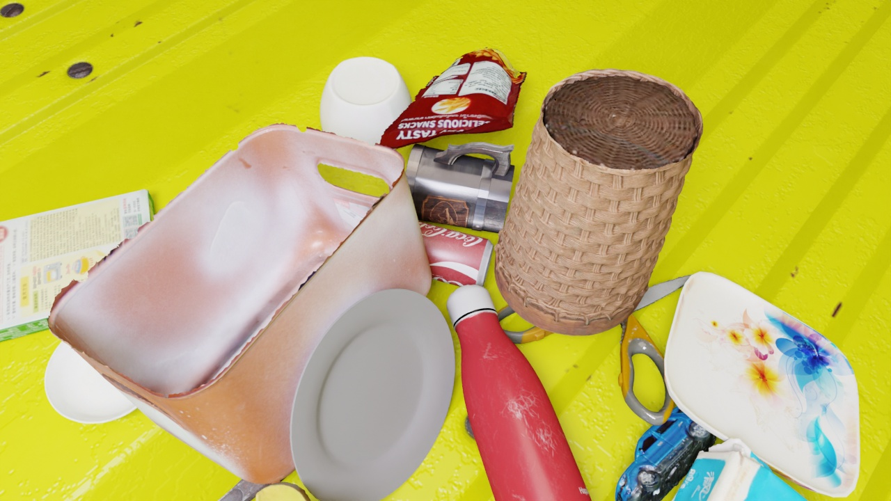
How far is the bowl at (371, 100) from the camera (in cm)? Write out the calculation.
Edges: (320, 100), (411, 100)
Physical size across the line of sight ≈ 10.7 cm
Apparent size = 411 - 320 = 91 px
Focal length ≈ 640 px
Distance from the camera = focal length · physical size / apparent size = 640 · 10.7 / 91 = 75.3 cm
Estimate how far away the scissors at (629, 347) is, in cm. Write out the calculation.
Edges: (499, 313), (667, 417)
Physical size across the line of sight ≈ 19.4 cm
Apparent size = √((667 - 499)² + (417 - 313)²) = 198 px
Distance from the camera = focal length · physical size / apparent size = 640 · 19.4 / 198 = 62.7 cm
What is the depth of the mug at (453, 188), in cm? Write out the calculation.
Edges: (405, 172), (511, 187)
Physical size across the line of sight ≈ 11.1 cm
Apparent size = √((511 - 405)² + (187 - 172)²) = 107 px
Distance from the camera = focal length · physical size / apparent size = 640 · 11.1 / 107 = 66.4 cm
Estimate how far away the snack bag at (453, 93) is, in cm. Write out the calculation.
Edges: (379, 143), (526, 73)
Physical size across the line of sight ≈ 17.9 cm
Apparent size = √((526 - 379)² + (143 - 73)²) = 163 px
Distance from the camera = focal length · physical size / apparent size = 640 · 17.9 / 163 = 70.3 cm
